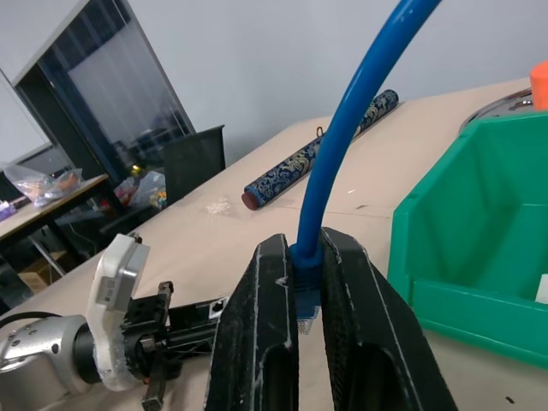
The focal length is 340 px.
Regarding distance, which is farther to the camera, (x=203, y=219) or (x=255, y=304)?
(x=203, y=219)

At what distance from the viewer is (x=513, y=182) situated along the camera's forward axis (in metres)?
0.27

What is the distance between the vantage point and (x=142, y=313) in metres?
0.26

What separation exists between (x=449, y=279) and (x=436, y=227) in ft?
0.12

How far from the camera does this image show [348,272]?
71mm

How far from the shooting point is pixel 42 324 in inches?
10.32

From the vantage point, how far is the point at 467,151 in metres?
0.24

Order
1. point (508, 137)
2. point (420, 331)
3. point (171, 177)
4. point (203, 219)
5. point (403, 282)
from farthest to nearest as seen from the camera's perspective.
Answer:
point (171, 177)
point (203, 219)
point (508, 137)
point (403, 282)
point (420, 331)

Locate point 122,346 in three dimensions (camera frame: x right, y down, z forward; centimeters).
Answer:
(-10.3, 10.0, 23.6)

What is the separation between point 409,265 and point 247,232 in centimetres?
30.1

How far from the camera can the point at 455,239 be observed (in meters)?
0.22

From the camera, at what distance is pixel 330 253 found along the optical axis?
7.9 cm

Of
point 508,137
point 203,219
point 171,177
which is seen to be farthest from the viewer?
point 171,177

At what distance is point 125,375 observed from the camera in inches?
9.31

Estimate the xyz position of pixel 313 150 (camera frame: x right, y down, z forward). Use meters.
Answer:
(0.074, -0.091, 0.551)

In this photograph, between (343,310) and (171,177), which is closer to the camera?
(343,310)

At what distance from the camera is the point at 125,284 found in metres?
0.22

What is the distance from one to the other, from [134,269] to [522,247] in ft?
0.90

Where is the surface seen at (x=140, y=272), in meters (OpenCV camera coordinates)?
(-0.088, 0.046, 0.232)

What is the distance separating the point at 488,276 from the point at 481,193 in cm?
6.2

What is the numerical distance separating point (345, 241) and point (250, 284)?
2.7cm

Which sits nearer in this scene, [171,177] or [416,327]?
[416,327]

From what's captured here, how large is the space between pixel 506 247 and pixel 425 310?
107 millimetres
